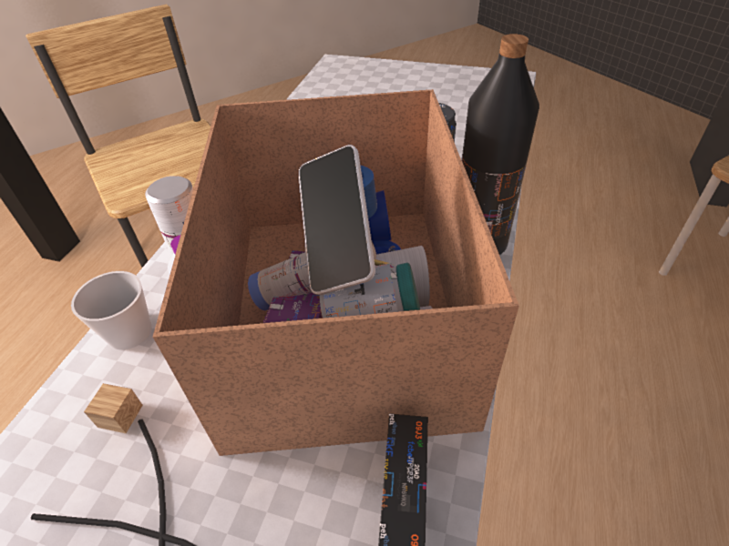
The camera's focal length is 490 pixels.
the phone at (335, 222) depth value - 51.6 cm.
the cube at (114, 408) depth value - 56.0 cm.
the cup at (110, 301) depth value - 67.8 cm.
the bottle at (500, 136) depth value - 61.3 cm.
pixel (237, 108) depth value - 68.1 cm.
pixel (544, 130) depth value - 257.9 cm.
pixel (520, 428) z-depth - 142.8 cm.
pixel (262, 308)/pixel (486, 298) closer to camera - Pixel (486, 298).
